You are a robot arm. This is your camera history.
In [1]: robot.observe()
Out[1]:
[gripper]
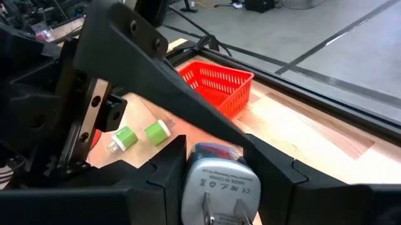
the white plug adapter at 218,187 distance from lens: 7.6 cm
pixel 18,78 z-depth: 8.3 cm
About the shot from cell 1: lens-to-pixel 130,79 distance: 8.0 cm
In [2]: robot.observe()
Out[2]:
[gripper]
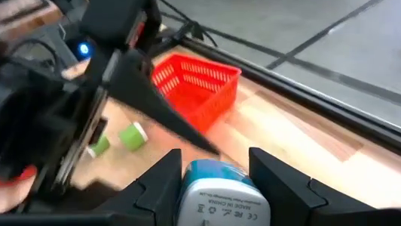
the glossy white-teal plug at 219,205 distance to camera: 7.5 cm
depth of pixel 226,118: 37.9 cm
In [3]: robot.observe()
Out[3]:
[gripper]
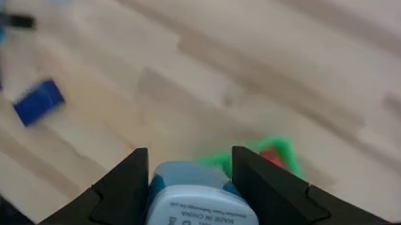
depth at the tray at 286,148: 24.5 cm
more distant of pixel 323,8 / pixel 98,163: Pixel 98,163
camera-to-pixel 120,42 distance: 32.2 cm
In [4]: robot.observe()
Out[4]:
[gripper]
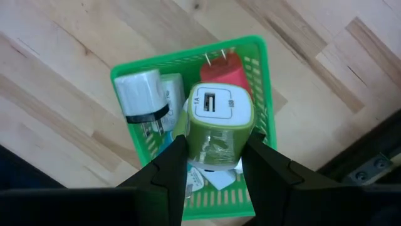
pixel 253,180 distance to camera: 8.6 cm
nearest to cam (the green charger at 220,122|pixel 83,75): The green charger at 220,122
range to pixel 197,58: 15.7 cm
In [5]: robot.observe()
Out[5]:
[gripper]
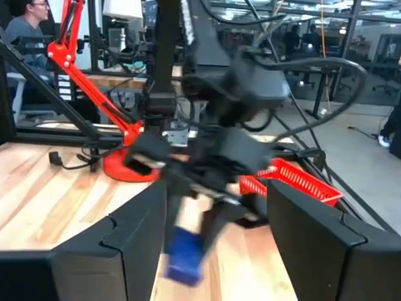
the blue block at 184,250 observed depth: 26.5 cm
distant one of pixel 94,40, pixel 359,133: Pixel 359,133
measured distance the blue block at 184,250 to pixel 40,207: 29.6 cm
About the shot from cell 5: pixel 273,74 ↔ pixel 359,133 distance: 424.3 cm
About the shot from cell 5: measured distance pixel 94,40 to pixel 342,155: 277.0 cm
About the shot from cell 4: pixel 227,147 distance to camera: 9.1 cm
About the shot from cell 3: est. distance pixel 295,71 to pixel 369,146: 9.3 cm
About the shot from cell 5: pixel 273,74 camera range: 29.7 cm
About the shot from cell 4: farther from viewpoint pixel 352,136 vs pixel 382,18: Pixel 352,136
